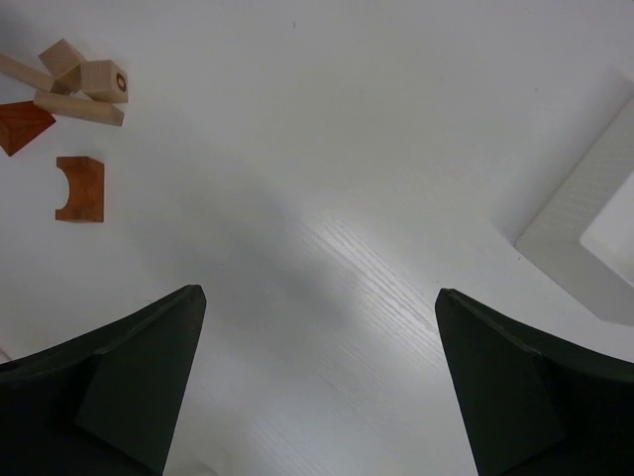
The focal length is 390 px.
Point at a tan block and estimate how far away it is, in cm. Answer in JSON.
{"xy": [104, 79], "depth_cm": 36.2}
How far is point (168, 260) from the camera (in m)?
0.383
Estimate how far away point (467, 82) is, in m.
0.392
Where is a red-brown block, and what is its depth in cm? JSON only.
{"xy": [25, 121], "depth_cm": 37.1}
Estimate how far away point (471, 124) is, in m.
0.389
